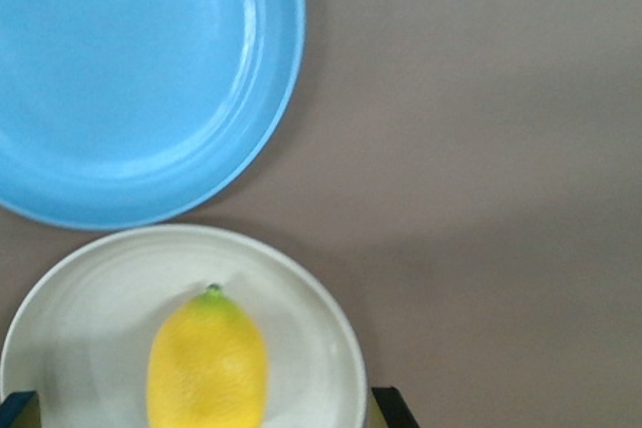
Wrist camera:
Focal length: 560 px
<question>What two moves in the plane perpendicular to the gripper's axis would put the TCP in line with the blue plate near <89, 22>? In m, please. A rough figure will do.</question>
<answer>left 0.06 m and up 0.13 m</answer>
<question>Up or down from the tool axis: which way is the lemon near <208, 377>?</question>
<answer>down</answer>
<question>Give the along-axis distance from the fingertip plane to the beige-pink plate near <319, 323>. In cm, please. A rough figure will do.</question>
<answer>12 cm</answer>
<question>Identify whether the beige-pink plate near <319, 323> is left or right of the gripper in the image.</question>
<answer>right</answer>
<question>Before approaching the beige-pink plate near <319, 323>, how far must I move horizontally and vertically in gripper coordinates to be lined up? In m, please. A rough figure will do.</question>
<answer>right 0.05 m and down 0.02 m</answer>
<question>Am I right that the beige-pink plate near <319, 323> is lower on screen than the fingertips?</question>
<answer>no</answer>
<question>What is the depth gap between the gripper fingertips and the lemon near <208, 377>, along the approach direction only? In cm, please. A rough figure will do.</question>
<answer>9 cm</answer>
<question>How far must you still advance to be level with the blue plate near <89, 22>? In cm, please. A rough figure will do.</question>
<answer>12 cm</answer>
